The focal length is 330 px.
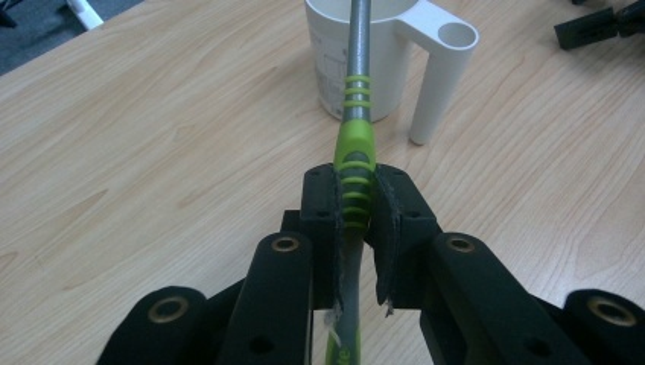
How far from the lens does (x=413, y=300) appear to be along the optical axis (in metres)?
0.082

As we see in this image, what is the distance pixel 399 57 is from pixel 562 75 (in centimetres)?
17.2

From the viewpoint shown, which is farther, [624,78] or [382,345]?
[624,78]

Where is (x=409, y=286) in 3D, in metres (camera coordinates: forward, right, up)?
(0.081, 0.022, -0.026)

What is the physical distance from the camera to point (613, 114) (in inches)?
10.32

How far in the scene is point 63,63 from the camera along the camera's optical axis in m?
0.327

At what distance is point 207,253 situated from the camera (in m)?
0.228

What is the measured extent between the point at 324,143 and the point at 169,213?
0.128 m

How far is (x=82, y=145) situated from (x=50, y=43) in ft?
4.850

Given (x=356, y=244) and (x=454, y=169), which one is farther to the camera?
(x=454, y=169)

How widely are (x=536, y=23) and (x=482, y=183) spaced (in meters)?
0.191

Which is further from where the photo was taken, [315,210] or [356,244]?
[356,244]

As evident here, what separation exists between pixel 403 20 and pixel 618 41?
0.828ft

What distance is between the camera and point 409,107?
27.6 cm

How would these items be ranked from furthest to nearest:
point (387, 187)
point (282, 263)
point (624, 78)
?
point (624, 78) > point (387, 187) > point (282, 263)

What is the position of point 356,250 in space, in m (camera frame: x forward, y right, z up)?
(0.109, 0.011, -0.022)

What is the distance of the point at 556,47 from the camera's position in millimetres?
298

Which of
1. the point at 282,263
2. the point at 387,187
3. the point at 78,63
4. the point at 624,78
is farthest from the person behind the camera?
the point at 78,63

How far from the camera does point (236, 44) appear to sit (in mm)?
324

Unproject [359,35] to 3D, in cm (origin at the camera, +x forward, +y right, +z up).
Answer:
(12.6, 1.4, 5.6)

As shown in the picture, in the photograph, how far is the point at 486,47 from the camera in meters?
0.303

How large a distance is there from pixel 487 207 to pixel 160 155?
254mm

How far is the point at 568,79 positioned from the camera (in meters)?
0.281
